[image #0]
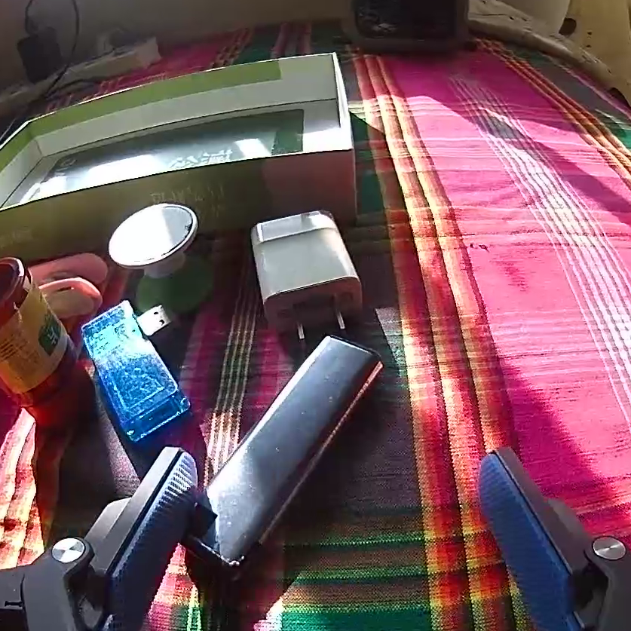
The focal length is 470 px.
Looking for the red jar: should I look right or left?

Left.

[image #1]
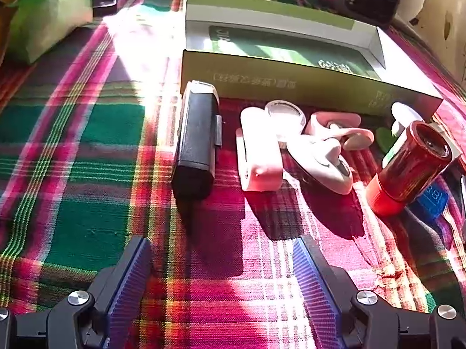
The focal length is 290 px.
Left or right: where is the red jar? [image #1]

Right.

